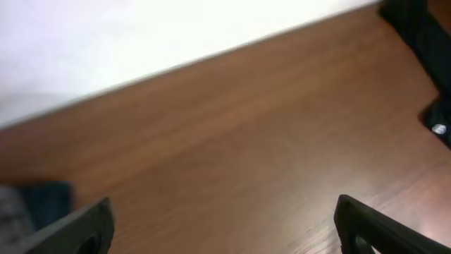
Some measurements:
Q1. Question for the scene: gripper goes 0.2 meters ahead in its facing direction — is the grey garment seen at 16,224 still beyond it? Answer yes or no.
A1. No

Q2. is the gripper right of the grey garment seen at 16,224
Answer yes or no.
A2. Yes

Q3. Along the gripper frame's vertical axis, how far is the grey garment seen at 16,224 from where the gripper points?
A3. Move 0.146 meters down.

